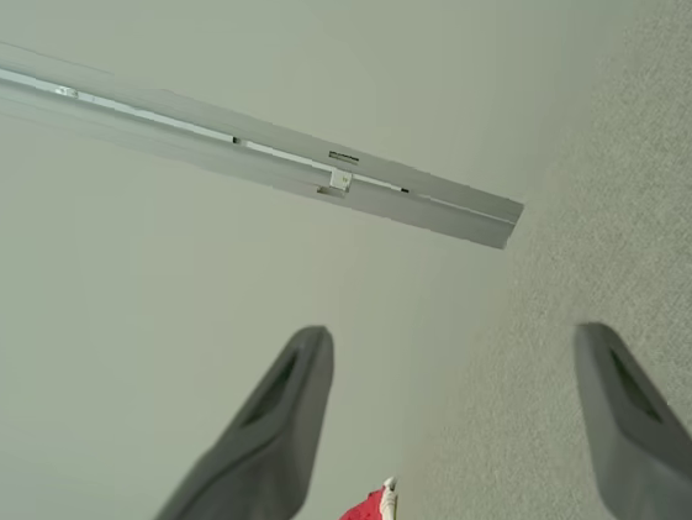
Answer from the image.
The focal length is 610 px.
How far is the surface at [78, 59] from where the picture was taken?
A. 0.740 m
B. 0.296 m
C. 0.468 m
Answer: A
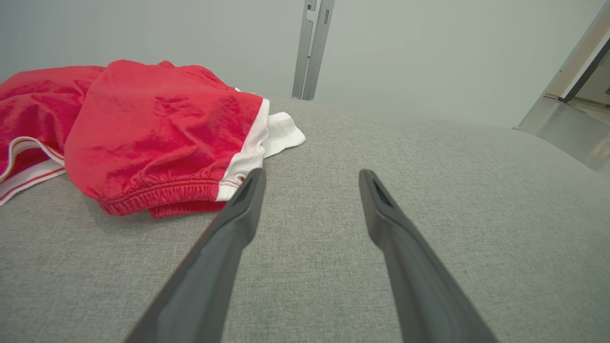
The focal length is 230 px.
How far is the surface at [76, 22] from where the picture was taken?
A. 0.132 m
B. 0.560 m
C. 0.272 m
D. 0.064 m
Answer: B
